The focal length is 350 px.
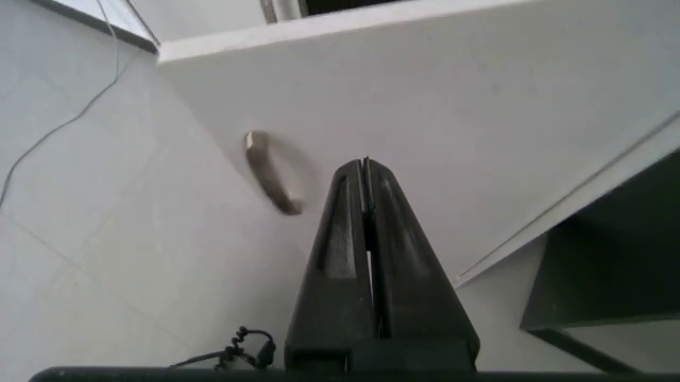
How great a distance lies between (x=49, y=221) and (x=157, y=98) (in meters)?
0.537

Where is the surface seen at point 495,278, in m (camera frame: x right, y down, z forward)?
(0.396, 0.226, 0.857)

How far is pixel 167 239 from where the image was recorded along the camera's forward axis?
103.1 cm

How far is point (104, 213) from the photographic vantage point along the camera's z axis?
1.096m

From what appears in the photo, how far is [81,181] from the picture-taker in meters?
1.158

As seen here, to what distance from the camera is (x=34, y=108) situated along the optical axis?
1335 mm

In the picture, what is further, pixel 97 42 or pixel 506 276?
pixel 97 42

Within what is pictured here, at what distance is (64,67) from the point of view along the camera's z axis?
1.389 metres

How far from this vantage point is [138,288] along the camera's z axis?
996 mm

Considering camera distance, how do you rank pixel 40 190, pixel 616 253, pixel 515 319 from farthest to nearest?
pixel 40 190 > pixel 515 319 > pixel 616 253

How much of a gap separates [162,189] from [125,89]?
18.89 inches

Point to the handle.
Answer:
[271, 175]

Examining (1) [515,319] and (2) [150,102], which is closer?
(1) [515,319]

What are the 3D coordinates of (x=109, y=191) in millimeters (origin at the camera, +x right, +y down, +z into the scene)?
(-738, 12, 1122)

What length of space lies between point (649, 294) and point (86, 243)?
4.431 ft

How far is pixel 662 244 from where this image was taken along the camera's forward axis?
1.595 feet

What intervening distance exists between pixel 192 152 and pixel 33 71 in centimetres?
89.2

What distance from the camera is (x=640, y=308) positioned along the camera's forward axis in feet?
1.573
